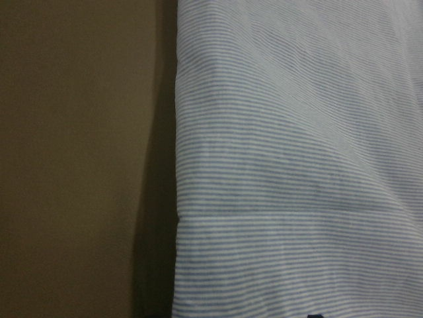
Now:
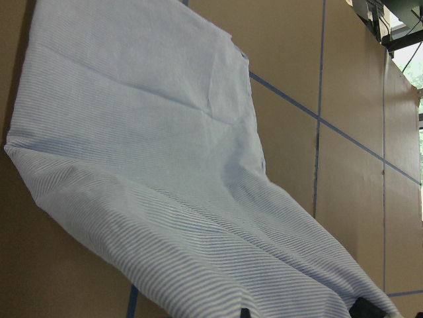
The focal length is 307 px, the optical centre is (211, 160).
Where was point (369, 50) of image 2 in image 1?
out of view
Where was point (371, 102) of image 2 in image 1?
out of view
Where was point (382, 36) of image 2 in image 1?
out of view
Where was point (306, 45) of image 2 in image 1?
out of view
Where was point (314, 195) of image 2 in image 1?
out of view
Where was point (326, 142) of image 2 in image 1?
out of view
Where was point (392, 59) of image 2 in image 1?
out of view
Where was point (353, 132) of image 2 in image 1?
out of view
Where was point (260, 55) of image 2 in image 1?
out of view
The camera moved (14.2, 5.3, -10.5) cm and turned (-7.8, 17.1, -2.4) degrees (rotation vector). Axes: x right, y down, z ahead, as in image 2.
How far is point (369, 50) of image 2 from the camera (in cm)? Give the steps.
Same point in image 1: out of view, so can't triangulate
Estimated depth: about 95.1 cm
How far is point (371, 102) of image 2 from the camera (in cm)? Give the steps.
Same point in image 1: out of view, so can't triangulate
Estimated depth: about 92.3 cm
